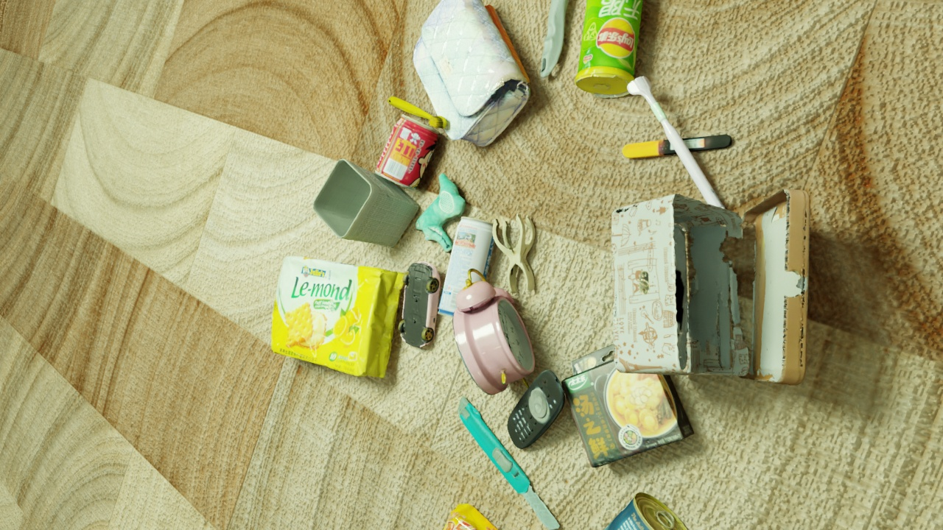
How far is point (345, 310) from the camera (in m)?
0.991
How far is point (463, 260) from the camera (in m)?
0.878
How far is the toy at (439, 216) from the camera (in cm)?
96.0
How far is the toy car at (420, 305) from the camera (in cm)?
95.4
